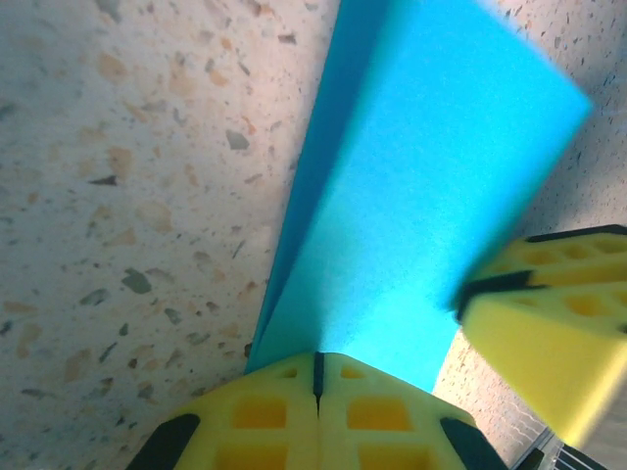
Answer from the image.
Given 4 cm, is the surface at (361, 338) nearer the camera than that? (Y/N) N
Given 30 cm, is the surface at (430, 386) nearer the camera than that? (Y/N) Y
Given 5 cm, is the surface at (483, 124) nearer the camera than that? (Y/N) N
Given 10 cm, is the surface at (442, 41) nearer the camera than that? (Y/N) Y
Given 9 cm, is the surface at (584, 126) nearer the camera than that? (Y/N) N
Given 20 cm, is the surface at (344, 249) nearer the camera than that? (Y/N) Y
